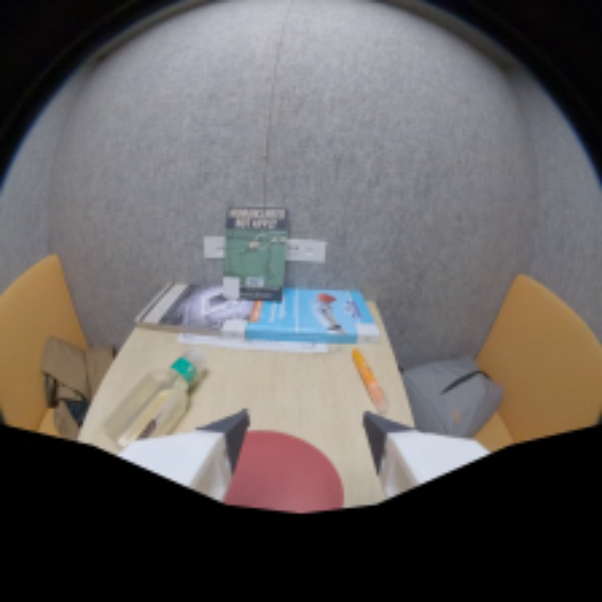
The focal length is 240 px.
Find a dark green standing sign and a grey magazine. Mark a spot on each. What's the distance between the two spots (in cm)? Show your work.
Dark green standing sign: at (256, 251), depth ≈ 50.0 cm
Grey magazine: at (194, 307), depth ≈ 48.1 cm
Offset in the image plane ≈ 18.4 cm
Depth offset = 50.0 − 48.1 = 1.9 cm
Total distance = √(offset in the image plane² + depth offset²) = √(18.4² + 1.9²) = 18.5 cm
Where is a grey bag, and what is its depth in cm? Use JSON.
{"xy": [450, 396], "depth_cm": 45.7}
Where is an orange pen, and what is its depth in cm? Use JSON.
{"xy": [369, 377], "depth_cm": 34.0}
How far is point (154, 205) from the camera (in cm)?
47.7
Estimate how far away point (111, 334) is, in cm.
66.9
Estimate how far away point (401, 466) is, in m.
0.07
